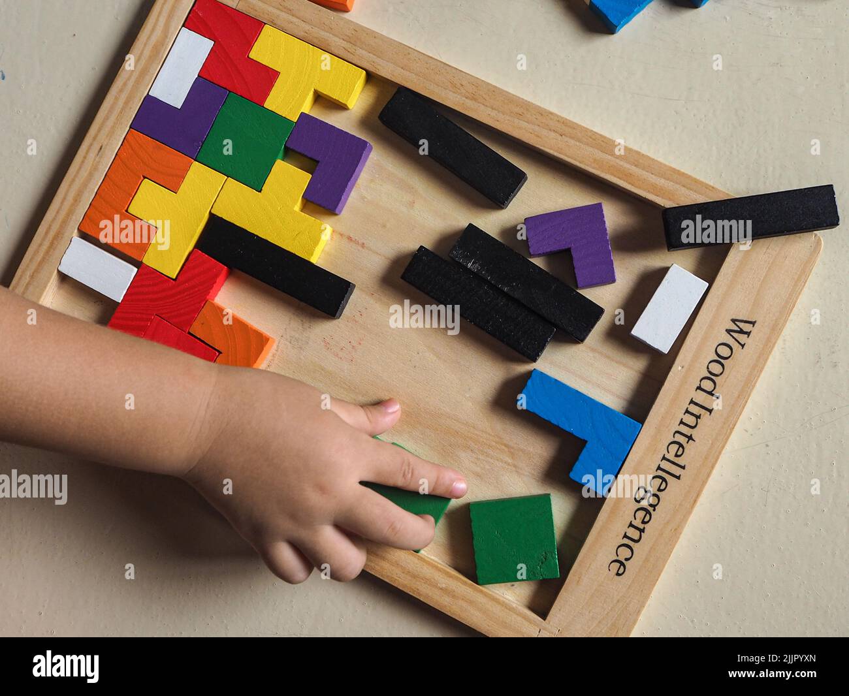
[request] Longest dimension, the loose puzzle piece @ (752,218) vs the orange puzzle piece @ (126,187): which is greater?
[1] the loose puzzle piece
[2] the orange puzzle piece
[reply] [1]
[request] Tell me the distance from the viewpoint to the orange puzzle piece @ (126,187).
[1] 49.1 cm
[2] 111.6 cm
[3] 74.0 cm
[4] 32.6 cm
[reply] [1]
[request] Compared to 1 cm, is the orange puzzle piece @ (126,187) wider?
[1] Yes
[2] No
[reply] [1]
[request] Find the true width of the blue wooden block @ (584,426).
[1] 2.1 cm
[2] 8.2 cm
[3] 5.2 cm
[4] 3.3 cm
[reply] [4]
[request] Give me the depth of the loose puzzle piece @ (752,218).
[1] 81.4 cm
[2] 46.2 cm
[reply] [2]
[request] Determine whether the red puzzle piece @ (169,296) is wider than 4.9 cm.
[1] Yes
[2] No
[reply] [2]
